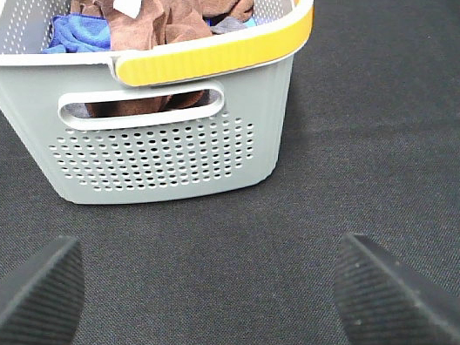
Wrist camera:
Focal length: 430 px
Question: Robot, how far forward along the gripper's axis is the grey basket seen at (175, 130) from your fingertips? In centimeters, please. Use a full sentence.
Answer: Ignoring sideways offset, the grey basket seen at (175, 130) is ahead of the fingertips along the gripper's axis by 22.7cm.

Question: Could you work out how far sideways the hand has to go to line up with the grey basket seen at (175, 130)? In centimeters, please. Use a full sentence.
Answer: Centering the tool tip on the grey basket seen at (175, 130) calls for a sideways translation of 2.3cm to the left.

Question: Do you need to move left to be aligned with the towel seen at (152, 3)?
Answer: yes

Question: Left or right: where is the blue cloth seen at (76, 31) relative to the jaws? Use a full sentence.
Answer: Measured against the claw, the blue cloth seen at (76, 31) lies left.

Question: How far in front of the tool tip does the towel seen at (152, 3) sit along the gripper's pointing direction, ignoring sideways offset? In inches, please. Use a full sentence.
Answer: In the pointing direction, the distance still to close between the jaws and the towel seen at (152, 3) is 15.2in.

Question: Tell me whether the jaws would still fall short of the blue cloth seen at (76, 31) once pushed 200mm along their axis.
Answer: yes

